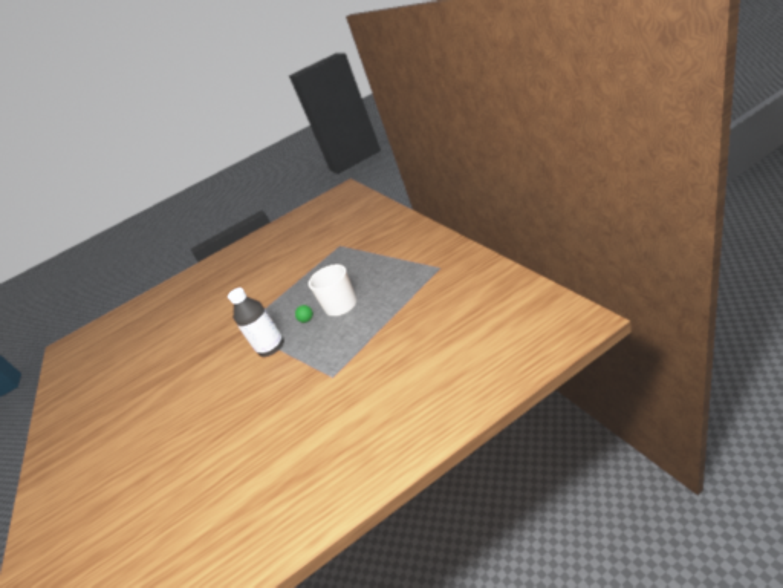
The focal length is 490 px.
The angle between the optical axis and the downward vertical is 56 degrees.
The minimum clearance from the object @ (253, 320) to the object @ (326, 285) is 10.3 cm.
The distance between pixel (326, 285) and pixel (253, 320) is 19.3 cm.
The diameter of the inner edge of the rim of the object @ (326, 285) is 7.8 cm.
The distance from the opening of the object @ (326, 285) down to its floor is 7.2 cm.
